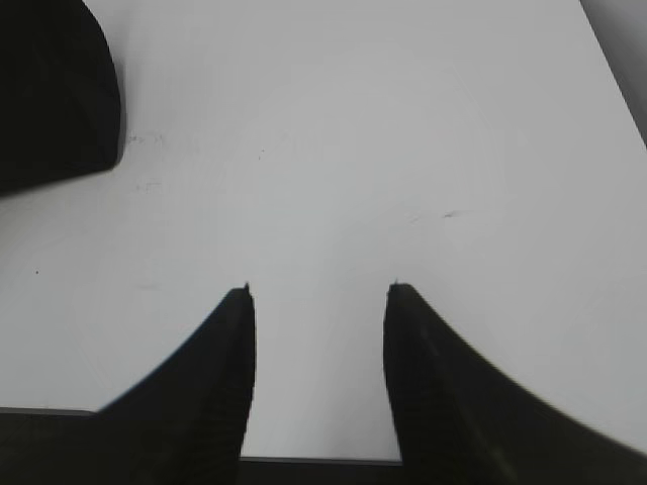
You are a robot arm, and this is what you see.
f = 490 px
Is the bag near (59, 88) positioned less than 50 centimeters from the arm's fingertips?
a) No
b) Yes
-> b
